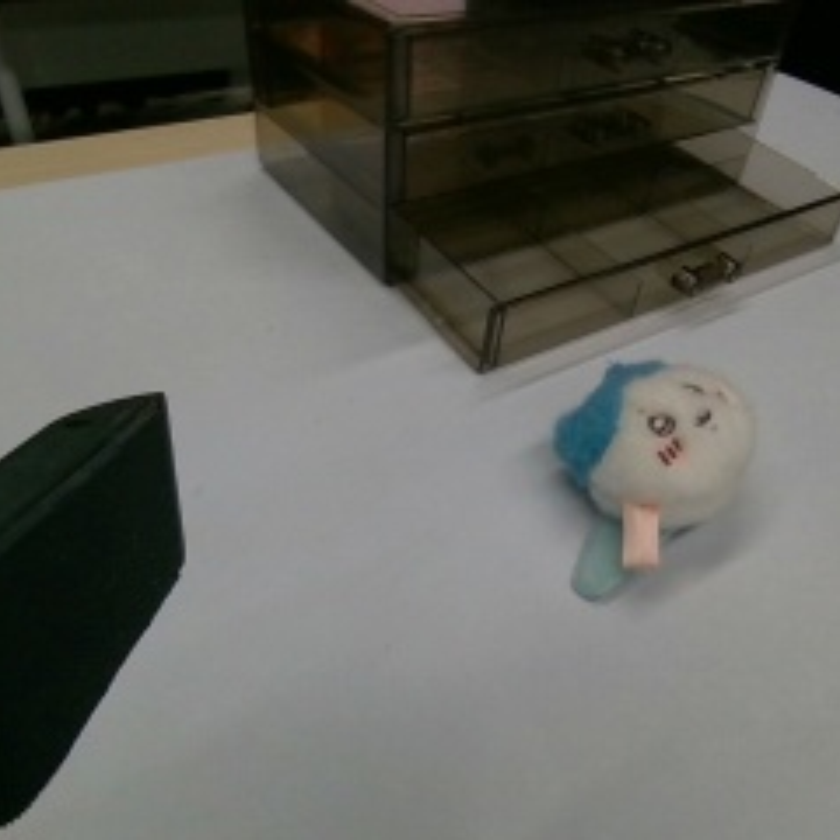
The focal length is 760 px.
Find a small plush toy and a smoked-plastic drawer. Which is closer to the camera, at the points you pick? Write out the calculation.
Small plush toy: at (652, 446), depth ≈ 22.1 cm
Smoked-plastic drawer: at (547, 257), depth ≈ 35.4 cm
Comparison: 22.1 < 35.4
Answer: small plush toy
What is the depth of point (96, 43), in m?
1.471
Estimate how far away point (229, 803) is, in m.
0.167
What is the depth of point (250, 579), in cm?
21.0
